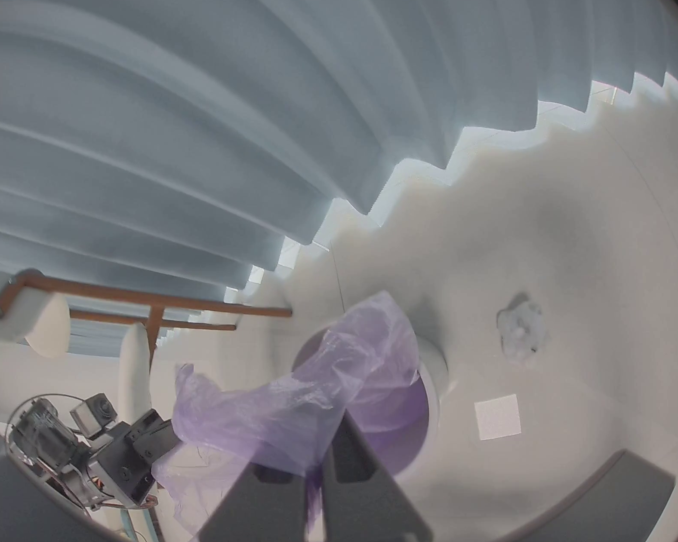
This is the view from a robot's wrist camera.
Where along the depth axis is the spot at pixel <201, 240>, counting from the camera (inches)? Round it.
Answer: I'd estimate 20 inches.
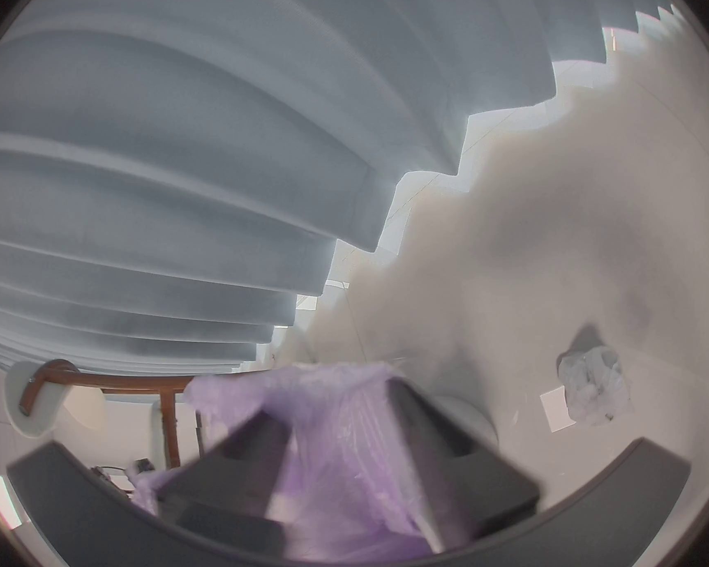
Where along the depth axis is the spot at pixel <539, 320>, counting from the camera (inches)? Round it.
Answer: I'd estimate 9 inches.
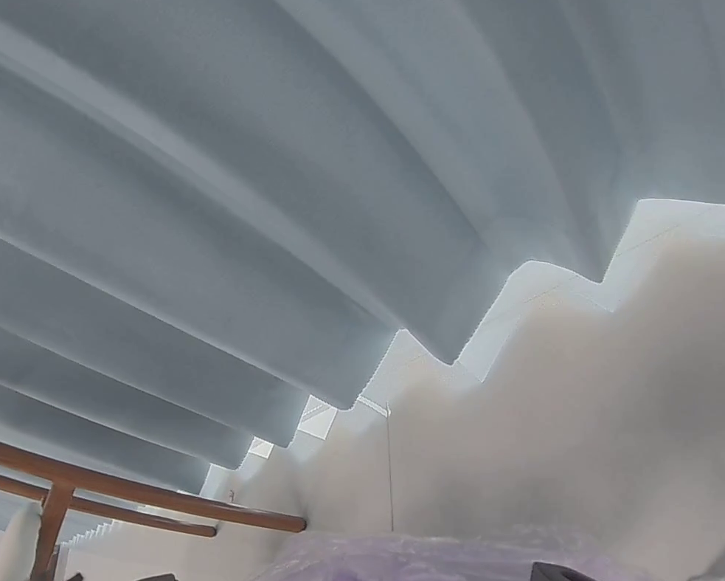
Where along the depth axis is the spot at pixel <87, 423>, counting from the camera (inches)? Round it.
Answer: I'd estimate 26 inches.
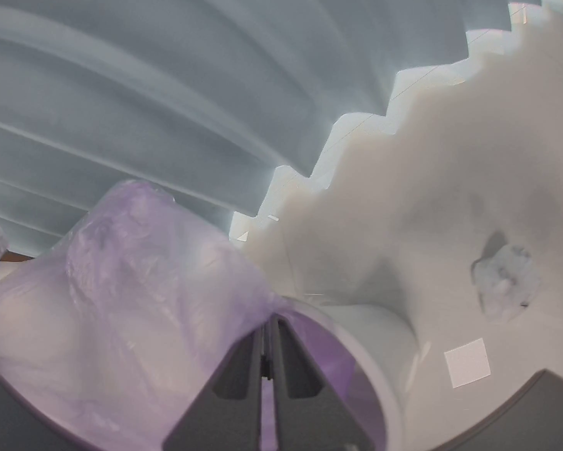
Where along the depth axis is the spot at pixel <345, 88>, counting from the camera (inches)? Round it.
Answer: I'd estimate 14 inches.
